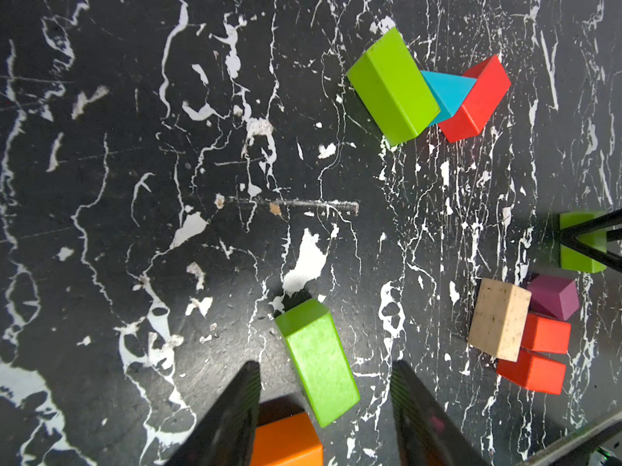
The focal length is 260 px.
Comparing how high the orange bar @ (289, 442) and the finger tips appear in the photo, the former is lower.
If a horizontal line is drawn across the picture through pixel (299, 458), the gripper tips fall above it.
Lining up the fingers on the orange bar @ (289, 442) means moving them 0.9 in left and 3.4 in down.
